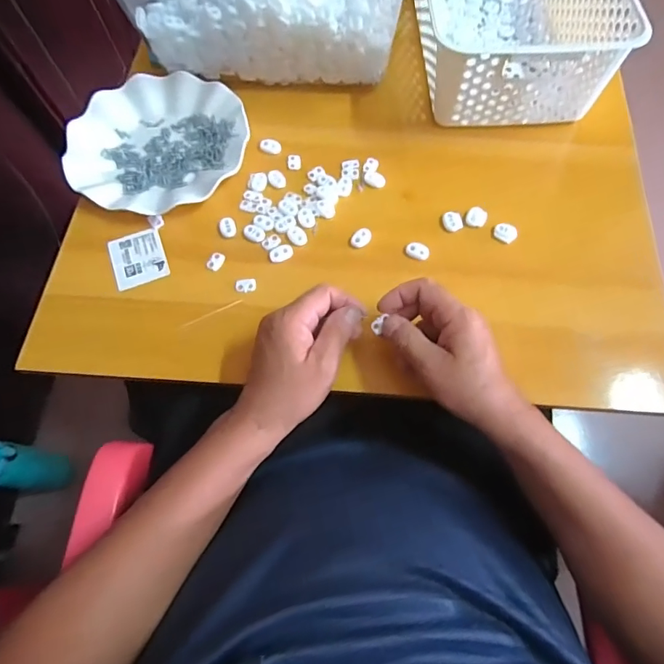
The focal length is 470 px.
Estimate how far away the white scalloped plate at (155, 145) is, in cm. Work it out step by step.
Endpoints: (65, 138), (249, 136)
True span ≈ 19.8 cm
Span in the image = √((249 - 65)² + (138 - 136)²) = 184 px
Depth = focal length × true span / span in the image = 470 × 19.8 / 184 = 50.6 cm
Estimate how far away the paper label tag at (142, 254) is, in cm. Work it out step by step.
Endpoints: (149, 219), (165, 277)
True span ≈ 6.0 cm
Span in the image = √((165 - 149)² + (277 - 219)²) = 60 px
Depth = focal length × true span / span in the image = 470 × 6.0 / 60 = 47.0 cm
